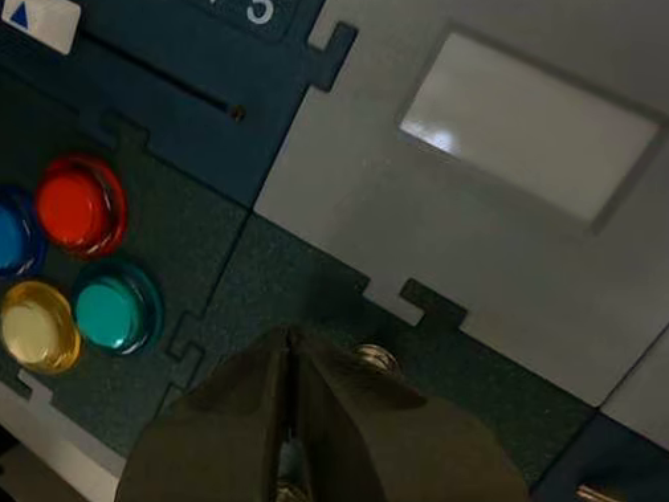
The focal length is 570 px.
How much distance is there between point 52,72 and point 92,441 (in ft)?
0.403

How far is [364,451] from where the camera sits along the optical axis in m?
0.077

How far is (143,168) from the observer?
158mm

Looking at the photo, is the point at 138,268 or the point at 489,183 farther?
the point at 138,268

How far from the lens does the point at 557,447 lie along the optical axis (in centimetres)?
14.9

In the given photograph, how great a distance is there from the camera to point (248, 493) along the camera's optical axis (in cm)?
6.9

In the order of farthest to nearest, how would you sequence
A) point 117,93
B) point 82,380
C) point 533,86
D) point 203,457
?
1. point 82,380
2. point 117,93
3. point 533,86
4. point 203,457

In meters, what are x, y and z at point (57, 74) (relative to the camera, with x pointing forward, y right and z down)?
(0.157, -0.082, -0.053)

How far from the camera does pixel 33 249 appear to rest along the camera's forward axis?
0.170 metres

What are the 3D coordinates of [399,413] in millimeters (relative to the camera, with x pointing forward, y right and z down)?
(88, 10, 25)

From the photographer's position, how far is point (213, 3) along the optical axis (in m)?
0.143

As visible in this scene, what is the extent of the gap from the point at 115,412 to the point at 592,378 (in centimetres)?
14.0

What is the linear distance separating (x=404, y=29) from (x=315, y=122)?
0.030 metres

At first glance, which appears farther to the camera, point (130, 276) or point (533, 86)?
point (130, 276)

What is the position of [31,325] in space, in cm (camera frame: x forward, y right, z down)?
(17.0, -9.8, 2.4)

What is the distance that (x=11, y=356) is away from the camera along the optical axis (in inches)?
7.29

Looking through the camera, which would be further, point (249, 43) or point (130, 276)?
point (130, 276)

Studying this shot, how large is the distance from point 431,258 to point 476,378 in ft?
0.108

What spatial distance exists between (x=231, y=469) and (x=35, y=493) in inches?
18.35

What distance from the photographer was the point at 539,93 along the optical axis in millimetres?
133

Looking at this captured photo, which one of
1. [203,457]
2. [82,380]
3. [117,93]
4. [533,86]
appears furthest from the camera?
[82,380]

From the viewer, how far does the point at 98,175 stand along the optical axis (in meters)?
0.159

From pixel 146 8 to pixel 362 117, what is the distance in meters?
0.067
